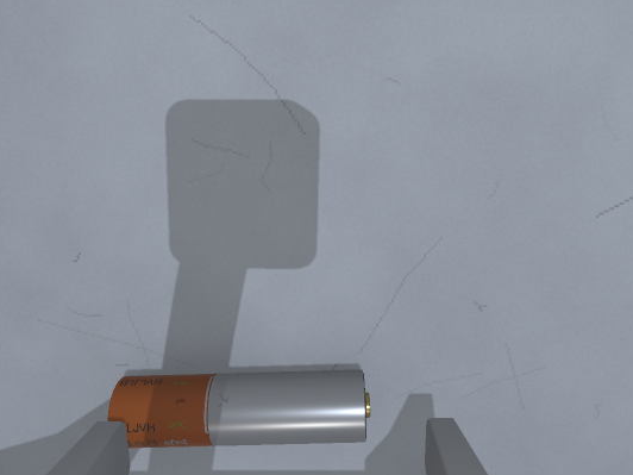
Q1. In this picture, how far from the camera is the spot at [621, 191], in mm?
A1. 132

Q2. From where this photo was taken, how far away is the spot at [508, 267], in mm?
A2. 138

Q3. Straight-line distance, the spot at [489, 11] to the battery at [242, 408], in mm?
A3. 114

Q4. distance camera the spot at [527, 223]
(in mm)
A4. 135

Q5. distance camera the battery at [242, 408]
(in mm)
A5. 133

